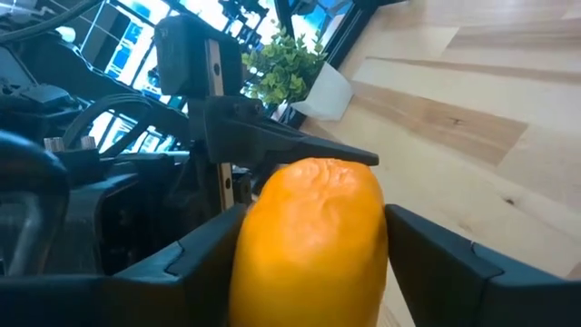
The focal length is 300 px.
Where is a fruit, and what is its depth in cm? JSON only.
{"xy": [310, 272], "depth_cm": 7.3}
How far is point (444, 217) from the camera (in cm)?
23.4
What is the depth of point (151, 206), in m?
0.14
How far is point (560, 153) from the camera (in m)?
0.19
